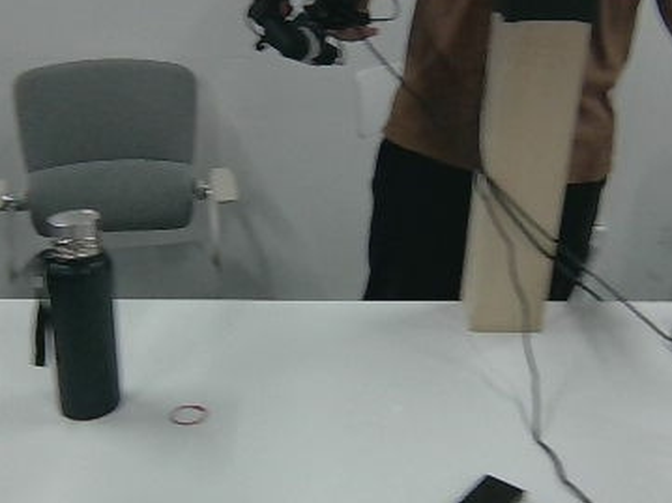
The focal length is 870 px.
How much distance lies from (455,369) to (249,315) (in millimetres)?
260

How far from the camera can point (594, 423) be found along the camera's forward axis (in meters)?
0.872

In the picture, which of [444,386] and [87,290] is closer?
[87,290]

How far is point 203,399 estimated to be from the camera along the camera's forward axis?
0.891 meters

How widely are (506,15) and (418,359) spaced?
14.99 inches

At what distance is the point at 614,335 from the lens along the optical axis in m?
1.037

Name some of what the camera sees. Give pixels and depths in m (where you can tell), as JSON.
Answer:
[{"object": "black bottle", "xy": [85, 316], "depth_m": 0.821}, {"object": "person", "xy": [435, 111]}]

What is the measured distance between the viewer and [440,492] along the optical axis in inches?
30.02

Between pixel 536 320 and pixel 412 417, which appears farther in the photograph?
pixel 536 320

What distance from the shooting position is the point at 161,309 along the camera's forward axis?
1.060 meters

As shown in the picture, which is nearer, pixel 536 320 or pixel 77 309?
pixel 77 309

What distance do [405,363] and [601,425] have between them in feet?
0.709

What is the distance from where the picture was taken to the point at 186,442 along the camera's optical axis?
2.705ft

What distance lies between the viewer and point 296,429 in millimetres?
848

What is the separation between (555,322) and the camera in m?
1.060

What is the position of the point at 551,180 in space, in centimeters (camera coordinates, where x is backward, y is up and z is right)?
(-97.2, 7.8, 23.8)

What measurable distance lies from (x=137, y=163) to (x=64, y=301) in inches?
49.62

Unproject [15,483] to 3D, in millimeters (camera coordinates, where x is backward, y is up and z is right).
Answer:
(-762, -207, -286)
